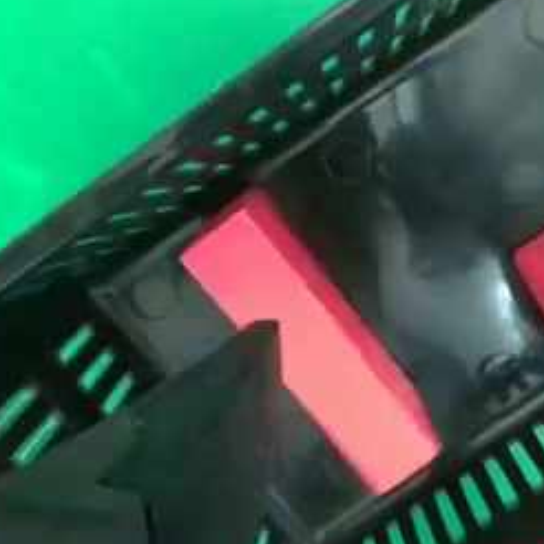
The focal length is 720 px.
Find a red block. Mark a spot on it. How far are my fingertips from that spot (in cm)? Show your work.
Where the fingertips would meet: at (436, 349), depth ≈ 10.9 cm
Red block: at (250, 264), depth ≈ 12.7 cm
Forward = object depth − fingertip depth = 12.7 − 10.9 = 1.8 cm
Right of the fingertips ≈ -3.1 cm
Down from the fingertips ≈ -1.2 cm
Straight-line distance = √(forward² + right² + down²) = √(1.8² + (-3.1)² + (-1.2)²) = 3.8 cm
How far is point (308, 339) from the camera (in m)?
0.132
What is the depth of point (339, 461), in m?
0.170
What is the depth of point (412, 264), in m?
0.161
